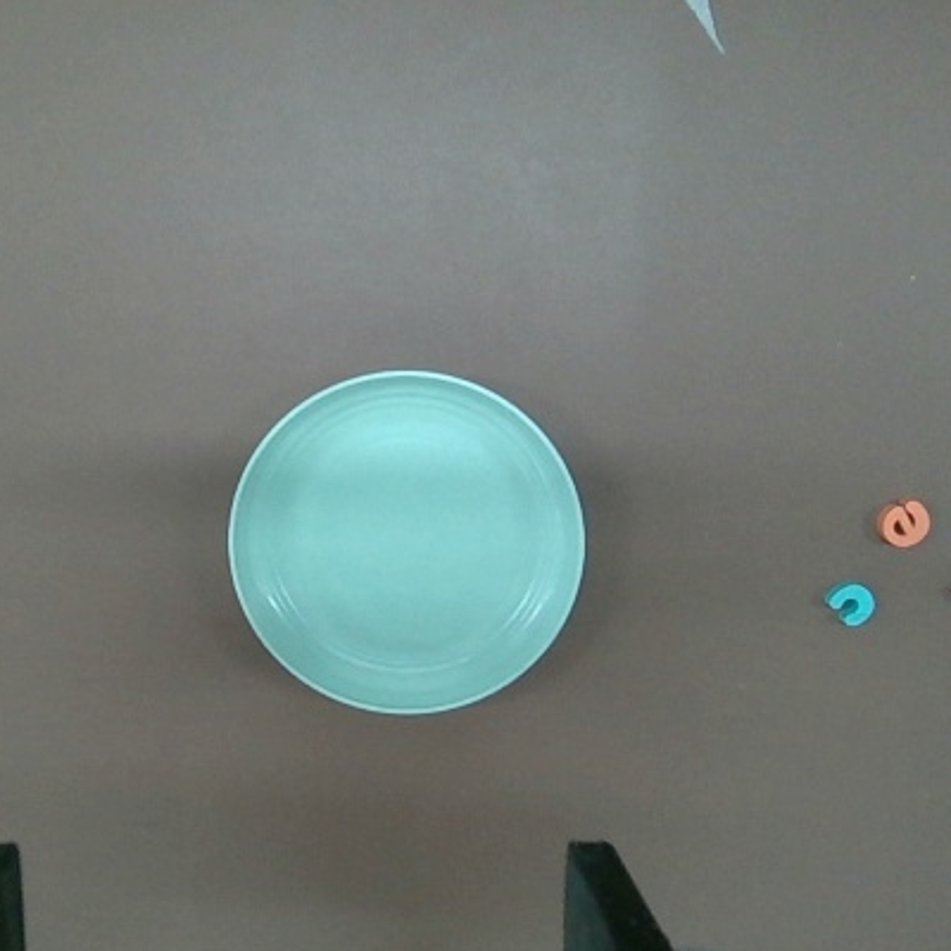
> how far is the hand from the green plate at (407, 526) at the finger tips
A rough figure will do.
Distance from the claw tips to the green plate is estimated at 374 mm.
